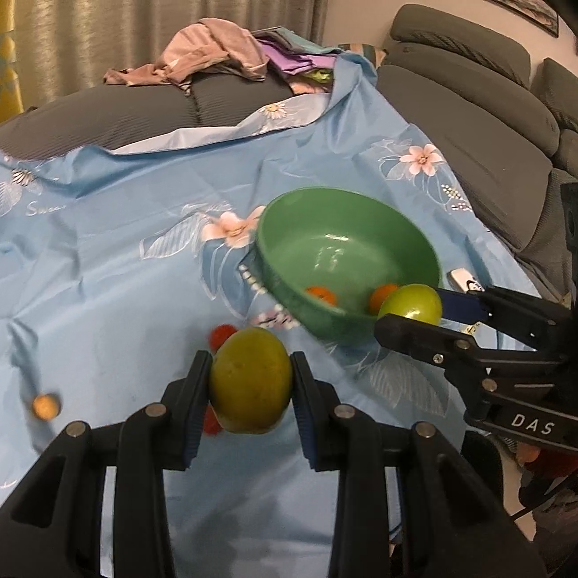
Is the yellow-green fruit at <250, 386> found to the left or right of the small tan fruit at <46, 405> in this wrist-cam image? right
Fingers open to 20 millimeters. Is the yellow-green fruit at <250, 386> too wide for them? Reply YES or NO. YES
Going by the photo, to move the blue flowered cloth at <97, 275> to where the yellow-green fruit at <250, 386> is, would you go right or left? right
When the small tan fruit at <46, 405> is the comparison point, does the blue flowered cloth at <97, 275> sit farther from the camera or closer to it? farther
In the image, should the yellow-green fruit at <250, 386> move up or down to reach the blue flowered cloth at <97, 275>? up
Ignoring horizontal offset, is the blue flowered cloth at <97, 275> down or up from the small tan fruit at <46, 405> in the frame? up
